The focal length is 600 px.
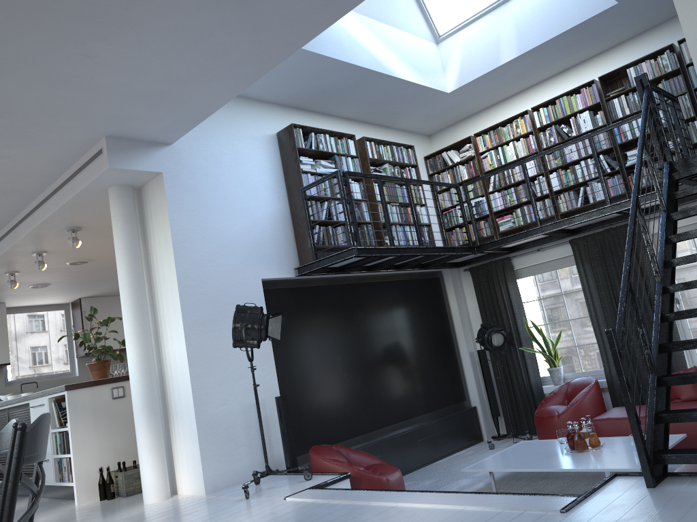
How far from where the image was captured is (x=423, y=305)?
27.2 ft

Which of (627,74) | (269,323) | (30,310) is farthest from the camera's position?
(30,310)

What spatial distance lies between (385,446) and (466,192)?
3284 millimetres

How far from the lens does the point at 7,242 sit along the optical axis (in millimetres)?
7499

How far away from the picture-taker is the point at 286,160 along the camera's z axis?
6.92m

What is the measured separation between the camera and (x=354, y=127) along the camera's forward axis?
8.09 meters

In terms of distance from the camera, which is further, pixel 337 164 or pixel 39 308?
pixel 39 308

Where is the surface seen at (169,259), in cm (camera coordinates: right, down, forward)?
(-171, 22, 575)

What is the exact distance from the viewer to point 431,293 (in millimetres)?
8499

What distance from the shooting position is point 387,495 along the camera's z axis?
398 cm

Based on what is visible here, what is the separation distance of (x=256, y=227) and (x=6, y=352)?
6864 mm

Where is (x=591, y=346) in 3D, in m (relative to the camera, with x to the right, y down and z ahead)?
(3.10, 1.40, 7.68)

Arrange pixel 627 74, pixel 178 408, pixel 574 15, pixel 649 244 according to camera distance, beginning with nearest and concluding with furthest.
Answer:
pixel 649 244, pixel 178 408, pixel 574 15, pixel 627 74

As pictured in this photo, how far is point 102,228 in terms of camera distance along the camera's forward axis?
733 cm

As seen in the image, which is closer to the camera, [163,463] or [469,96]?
[163,463]

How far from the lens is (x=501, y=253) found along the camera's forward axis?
330 inches

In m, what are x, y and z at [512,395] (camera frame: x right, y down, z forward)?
(2.22, 2.16, 8.16)

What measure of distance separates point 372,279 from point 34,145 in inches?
162

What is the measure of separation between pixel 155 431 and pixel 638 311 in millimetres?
4220

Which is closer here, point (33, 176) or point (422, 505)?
point (422, 505)

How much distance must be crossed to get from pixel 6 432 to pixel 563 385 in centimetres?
690

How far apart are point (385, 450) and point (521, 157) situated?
13.4 feet

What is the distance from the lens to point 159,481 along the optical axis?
5443 mm
